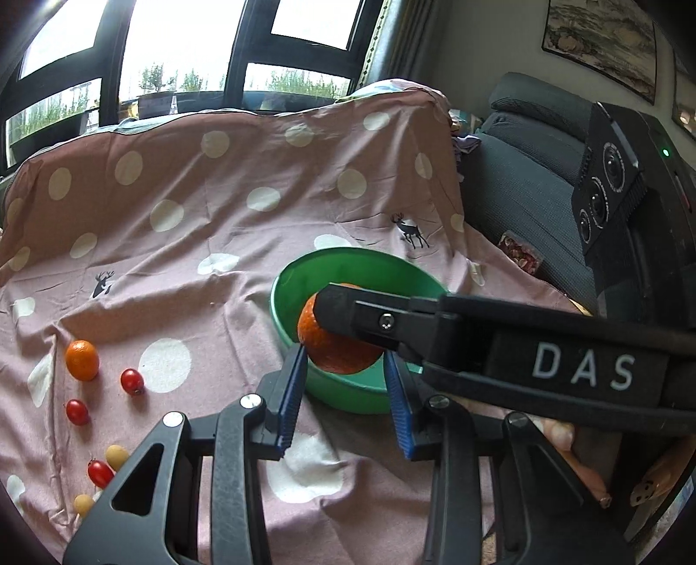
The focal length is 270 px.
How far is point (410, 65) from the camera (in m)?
0.932
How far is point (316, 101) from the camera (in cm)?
119.5
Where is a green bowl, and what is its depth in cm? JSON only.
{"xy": [361, 393], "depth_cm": 18.5}
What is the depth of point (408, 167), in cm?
58.0
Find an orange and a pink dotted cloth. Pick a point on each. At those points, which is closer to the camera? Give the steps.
Orange: at (332, 352), depth ≈ 10.9 cm
Pink dotted cloth: at (148, 246), depth ≈ 35.7 cm
Depths: 10.9 < 35.7
Closer to the camera: orange
